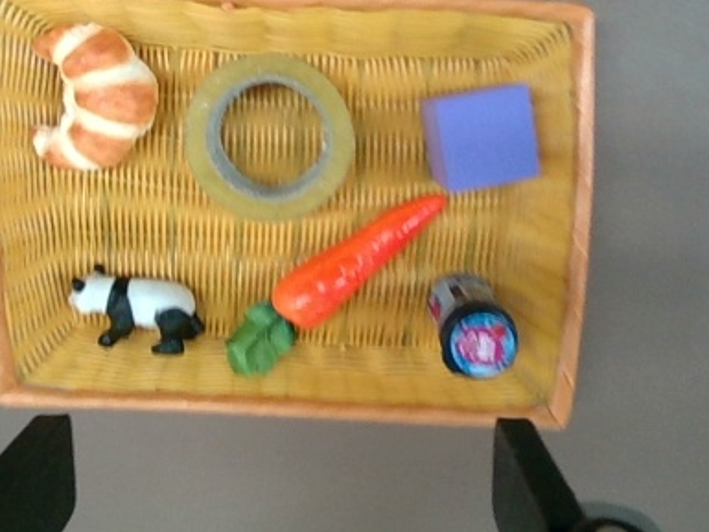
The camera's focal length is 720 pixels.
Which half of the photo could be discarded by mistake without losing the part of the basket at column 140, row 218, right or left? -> right
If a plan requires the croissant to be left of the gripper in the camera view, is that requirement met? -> yes
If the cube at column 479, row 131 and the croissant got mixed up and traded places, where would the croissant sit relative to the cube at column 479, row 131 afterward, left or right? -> right
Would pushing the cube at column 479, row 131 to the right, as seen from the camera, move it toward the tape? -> no
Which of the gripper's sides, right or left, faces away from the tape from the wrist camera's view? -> right
